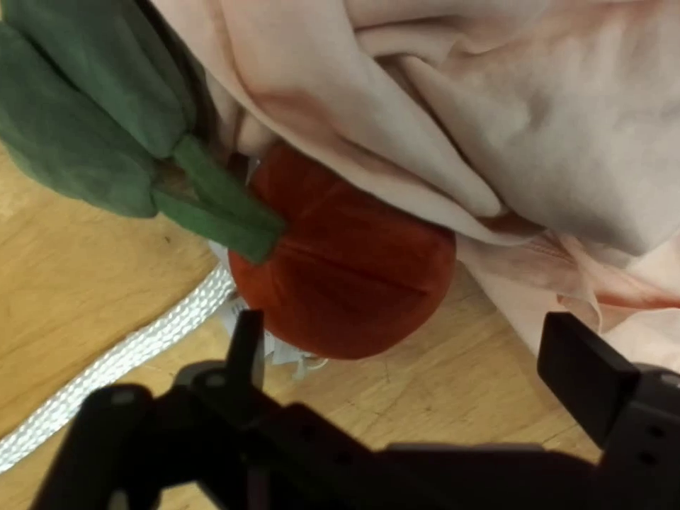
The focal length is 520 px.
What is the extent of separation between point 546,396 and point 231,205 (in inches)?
7.25

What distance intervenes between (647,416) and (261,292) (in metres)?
0.110

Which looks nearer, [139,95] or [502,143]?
[139,95]

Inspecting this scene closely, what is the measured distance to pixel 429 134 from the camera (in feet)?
0.501

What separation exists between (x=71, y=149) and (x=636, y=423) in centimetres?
15.8

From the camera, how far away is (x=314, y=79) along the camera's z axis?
134mm

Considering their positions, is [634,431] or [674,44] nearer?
[634,431]

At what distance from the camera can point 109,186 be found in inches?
6.09

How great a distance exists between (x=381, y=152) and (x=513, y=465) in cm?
8.8

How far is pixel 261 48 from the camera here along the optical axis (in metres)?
0.131

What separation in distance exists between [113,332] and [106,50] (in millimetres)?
128

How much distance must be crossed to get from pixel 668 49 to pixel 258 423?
0.640 ft

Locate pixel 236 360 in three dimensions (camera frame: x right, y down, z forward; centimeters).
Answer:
(-2.5, 2.5, 12.3)

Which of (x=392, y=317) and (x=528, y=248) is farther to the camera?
(x=528, y=248)

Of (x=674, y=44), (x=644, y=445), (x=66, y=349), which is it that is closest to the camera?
(x=644, y=445)

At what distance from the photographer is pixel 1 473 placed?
0.235m

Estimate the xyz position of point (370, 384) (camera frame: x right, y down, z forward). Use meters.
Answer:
(0.014, 0.060, 0.243)

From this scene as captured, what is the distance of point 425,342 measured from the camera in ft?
0.790

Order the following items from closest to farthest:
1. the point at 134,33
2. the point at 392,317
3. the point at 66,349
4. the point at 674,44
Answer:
1. the point at 134,33
2. the point at 392,317
3. the point at 674,44
4. the point at 66,349

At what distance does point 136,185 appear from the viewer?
15.3 cm

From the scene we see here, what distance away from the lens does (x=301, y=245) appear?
0.517 feet

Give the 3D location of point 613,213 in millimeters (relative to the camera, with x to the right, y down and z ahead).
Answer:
(90, -14, 178)

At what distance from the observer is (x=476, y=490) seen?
3.42 inches
